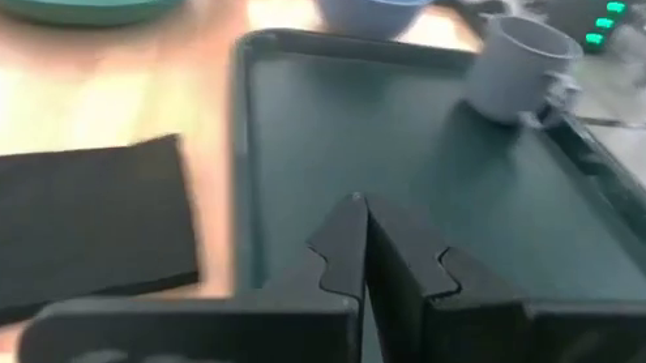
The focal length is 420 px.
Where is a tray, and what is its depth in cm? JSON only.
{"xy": [428, 187], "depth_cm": 34.6}
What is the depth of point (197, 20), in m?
0.486
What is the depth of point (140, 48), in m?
0.415
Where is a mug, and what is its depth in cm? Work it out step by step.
Position in the image: (518, 71)
Opposite edges: (480, 55), (577, 98)
Apparent size = √((577 - 480)² + (98 - 55)²) = 106 px
True size ≈ 10.1 cm
Distance = focal length × true size / apparent size = 420 × 10.1 / 106 = 40.0 cm
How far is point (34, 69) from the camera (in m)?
0.355
